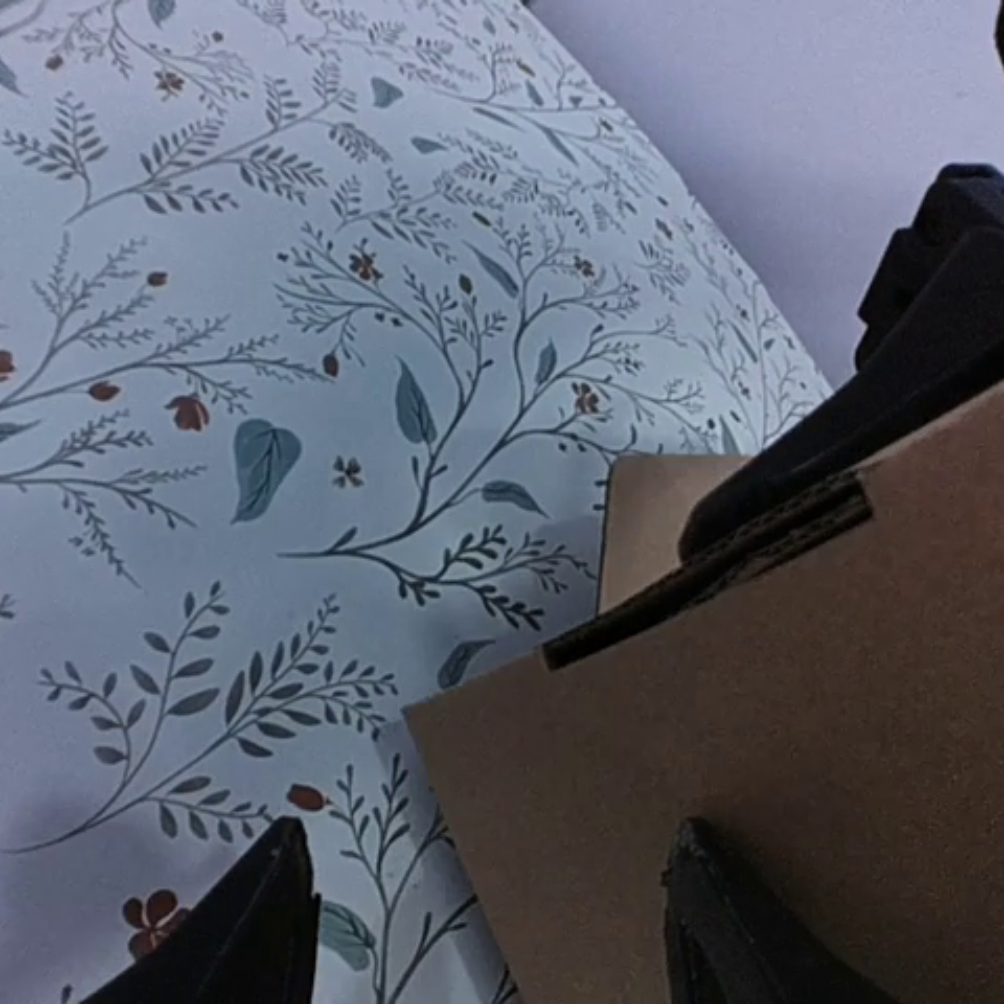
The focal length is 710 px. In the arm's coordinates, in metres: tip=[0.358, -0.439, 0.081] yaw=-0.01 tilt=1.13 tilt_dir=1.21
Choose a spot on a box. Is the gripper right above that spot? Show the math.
Box: at (906, 701)
Spot straight below the gripper: (291, 865)
Offset right in the image ≈ 0.011 m
Offset up in the image ≈ 0.010 m
Image right, in the arm's axes = (cos(yaw), sin(yaw)) = (cos(-0.01), sin(-0.01)) = (1.000, -0.010)
Image up, in the arm's axes = (-sin(yaw), cos(yaw)) = (0.010, 1.000)
Move = offset right × image right + offset up × image up = 0.011 × (1.000, -0.010) + 0.010 × (0.010, 1.000) = (0.011, 0.010) m
Target = tip + move = (0.358, -0.439) + (0.011, 0.010) = (0.369, -0.429) m
Length of the move = √(0.011² + 0.010²) = 0.015 m
Lined up (within 0.02 m)? 0.015 < 0.02, so yes
